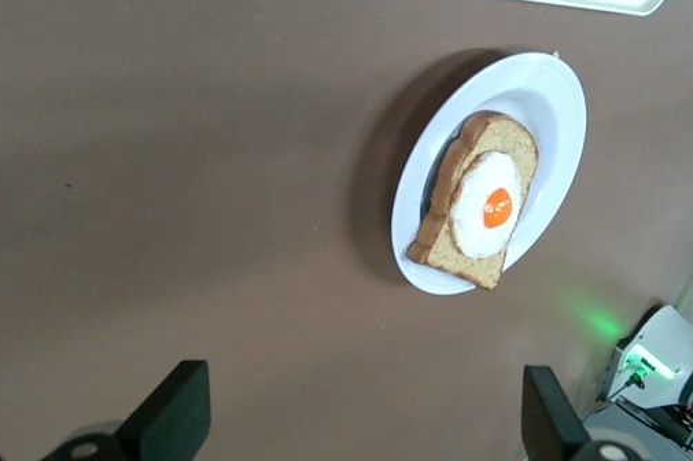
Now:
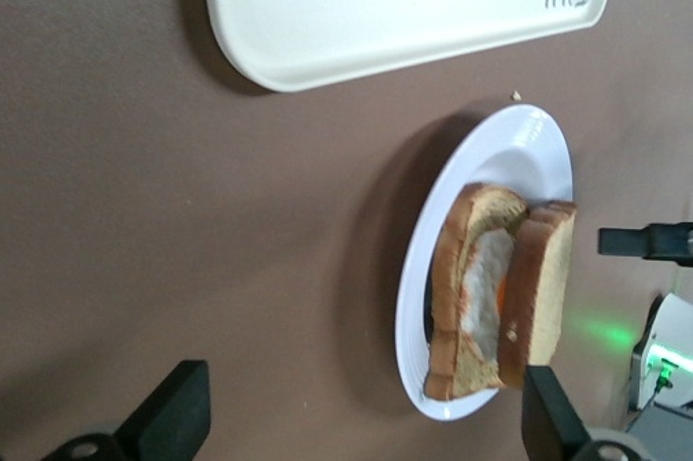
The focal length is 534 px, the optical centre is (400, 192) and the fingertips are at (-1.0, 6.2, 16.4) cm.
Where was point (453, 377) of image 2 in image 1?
[431, 248]
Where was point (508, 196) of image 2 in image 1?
[522, 132]
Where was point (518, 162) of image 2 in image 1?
[539, 109]
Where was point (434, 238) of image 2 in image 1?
[445, 136]
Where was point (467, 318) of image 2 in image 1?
[456, 209]
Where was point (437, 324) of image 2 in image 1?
[432, 208]
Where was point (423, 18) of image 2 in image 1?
out of view
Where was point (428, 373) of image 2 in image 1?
[414, 241]
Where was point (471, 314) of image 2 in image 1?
[461, 207]
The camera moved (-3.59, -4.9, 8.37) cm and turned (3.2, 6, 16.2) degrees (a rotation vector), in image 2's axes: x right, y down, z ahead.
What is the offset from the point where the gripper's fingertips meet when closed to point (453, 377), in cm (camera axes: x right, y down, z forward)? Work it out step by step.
Match in image 1: (431, 248)
Lens distortion: small
Without the rotation = (431, 248) rotated by (-3.2, -6, -16.2) degrees = (394, 275)
Disparity in y = 275 - 377 = -102 px
Pixels from centre = 275 - 192 = 83 px
Depth = (focal length · move down - pixels from centre · move ahead) / disparity = (534 · (-4.9) - 83 · 8.37) / (-102) = (-2616.6 - 694.71) / (-102) = -3311.31 / (-102) = 32.5 cm
Right of the camera = (x - centre x) · depth / focal length = (453 - 400) · 32.5 / 534 = 3.2 cm
Down from the camera = (y - centre y) · depth / focal length = (377 - 192) · 32.5 / 534 = 11.3 cm
From the fingertips = (right, down, depth) - fingertips = (3.2, 11.3, 32.5) - (-1.0, 6.2, 16.4) = (4.2, 5.1, 16.1) cm
Between the fingers? no
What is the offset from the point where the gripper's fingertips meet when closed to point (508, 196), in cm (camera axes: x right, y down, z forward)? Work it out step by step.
Match in image 1: (522, 132)
Lens distortion: small
Without the rotation = (522, 132) rotated by (-3.2, -6, -16.2) degrees = (448, 139)
Disparity in x = 448 - 508 = -60 px
Pixels from centre = 448 - 400 = 48 px
Depth = (focal length · move right - pixels from centre · move ahead) / disparity = (534 · (-3.59) - 48 · 8.37) / (-60) = (-1917.06 - 401.76) / (-60) = -2318.82 / (-60) = 38.6 cm
Right of the camera = (x - centre x) · depth / focal length = (508 - 400) · 38.6 / 534 = 7.8 cm
Down from the camera = (y - centre y) · depth / focal length = (196 - 192) · 38.6 / 534 = 0.3 cm
From the fingertips = (right, down, depth) - fingertips = (7.8, 0.3, 38.6) - (-1.0, 6.2, 16.4) = (8.8, -5.9, 22.2) cm
Between the fingers? no
